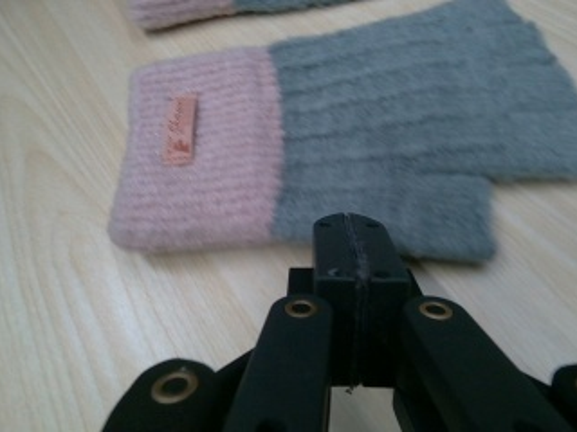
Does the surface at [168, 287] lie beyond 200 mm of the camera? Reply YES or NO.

NO

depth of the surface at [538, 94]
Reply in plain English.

The distance between the lens and the surface at [538, 94] is 138 mm.

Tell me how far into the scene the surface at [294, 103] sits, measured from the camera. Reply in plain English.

From where the picture was taken, the surface at [294, 103] is about 145 mm away.

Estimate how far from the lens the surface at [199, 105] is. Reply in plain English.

The distance from the camera to the surface at [199, 105] is 149 mm.

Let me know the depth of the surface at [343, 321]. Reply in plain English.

The camera is separated from the surface at [343, 321] by 74 mm.

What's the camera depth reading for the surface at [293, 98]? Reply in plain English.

Seen from the camera, the surface at [293, 98] lies at a depth of 146 mm.

